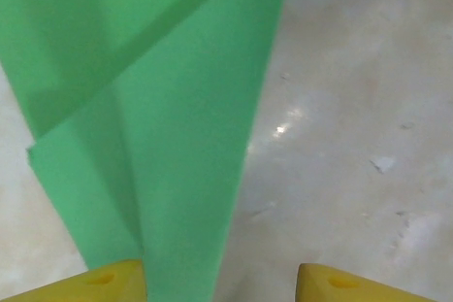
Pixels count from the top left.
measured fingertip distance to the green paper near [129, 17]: 3.7 inches
